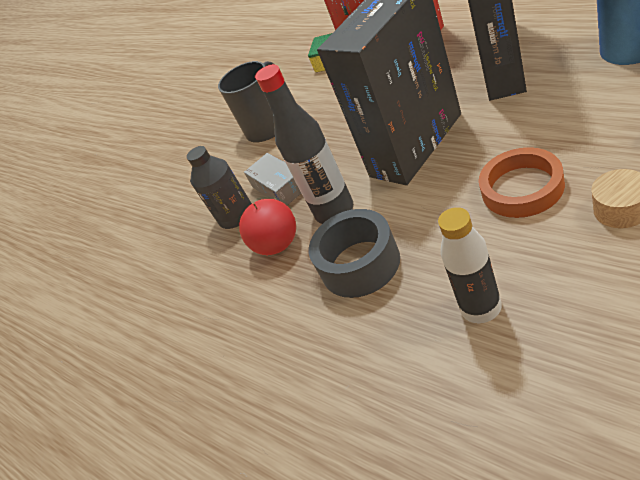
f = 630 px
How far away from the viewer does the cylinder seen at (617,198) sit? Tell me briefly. The depth of the cylinder seen at (617,198) is 67.8 centimetres.
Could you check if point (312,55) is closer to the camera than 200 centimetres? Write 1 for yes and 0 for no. 1
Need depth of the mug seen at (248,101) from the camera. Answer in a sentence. Seen from the camera, the mug seen at (248,101) lies at a depth of 101.2 centimetres.
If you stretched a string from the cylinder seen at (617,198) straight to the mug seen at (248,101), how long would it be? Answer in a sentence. The actual distance between the cylinder seen at (617,198) and the mug seen at (248,101) is close to 57.8 centimetres.
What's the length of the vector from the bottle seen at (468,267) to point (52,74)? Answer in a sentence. Point (52,74) lies at a distance from the bottle seen at (468,267) of about 141.8 centimetres.
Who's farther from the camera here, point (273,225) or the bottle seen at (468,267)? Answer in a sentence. Comparing how far point (273,225) and the bottle seen at (468,267) are from the camera, the farther is point (273,225).
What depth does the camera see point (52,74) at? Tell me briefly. The range from the camera to point (52,74) is 165.0 centimetres.
